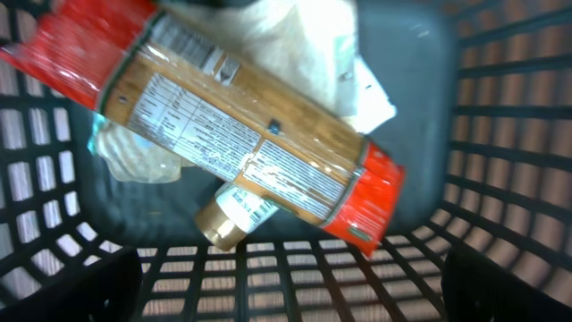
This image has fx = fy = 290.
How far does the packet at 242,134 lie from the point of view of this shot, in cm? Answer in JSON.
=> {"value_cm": 19.7}
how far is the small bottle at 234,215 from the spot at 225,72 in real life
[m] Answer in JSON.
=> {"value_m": 0.113}
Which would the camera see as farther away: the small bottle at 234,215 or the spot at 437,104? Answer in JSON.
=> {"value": "spot at 437,104"}
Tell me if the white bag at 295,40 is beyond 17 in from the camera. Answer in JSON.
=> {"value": false}
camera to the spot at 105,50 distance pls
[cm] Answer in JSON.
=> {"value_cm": 17.5}
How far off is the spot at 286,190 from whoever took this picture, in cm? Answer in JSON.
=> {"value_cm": 20.9}
